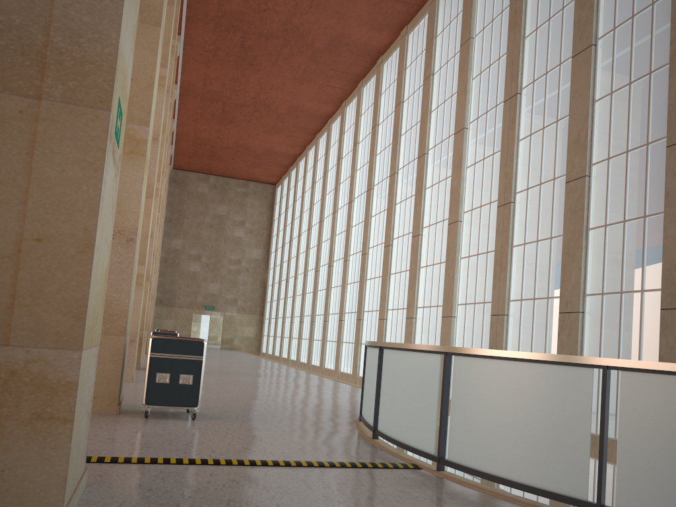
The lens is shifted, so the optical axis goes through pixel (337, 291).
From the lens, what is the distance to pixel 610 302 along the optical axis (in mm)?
13842

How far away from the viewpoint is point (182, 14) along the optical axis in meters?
29.2

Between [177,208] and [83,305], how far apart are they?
181ft

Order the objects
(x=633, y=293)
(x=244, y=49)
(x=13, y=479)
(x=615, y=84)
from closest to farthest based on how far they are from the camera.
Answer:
(x=13, y=479) → (x=633, y=293) → (x=615, y=84) → (x=244, y=49)

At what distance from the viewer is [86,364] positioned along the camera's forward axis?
208 inches

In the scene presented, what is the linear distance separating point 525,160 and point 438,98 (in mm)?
7821

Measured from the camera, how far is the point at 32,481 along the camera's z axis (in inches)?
185

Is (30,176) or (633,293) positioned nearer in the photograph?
(30,176)

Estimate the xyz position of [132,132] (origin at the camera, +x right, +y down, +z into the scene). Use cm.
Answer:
(-402, -312, 1143)

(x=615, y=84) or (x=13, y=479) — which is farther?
(x=615, y=84)

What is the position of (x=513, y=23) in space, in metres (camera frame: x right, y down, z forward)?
(5.73, -8.77, 19.08)

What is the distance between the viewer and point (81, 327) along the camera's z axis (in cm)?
488

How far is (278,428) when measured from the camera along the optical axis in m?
11.0

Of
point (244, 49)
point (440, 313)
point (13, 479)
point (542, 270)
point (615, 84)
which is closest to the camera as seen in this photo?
point (13, 479)

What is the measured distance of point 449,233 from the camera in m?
21.9

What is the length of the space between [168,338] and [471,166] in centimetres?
1393

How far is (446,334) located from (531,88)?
8.71 m

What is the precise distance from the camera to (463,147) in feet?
70.6

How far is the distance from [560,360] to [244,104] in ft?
122

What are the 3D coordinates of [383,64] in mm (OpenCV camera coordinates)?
(2451, -12326, 31659)

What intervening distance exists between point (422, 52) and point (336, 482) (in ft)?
78.2

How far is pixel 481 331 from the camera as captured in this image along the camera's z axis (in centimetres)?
1926
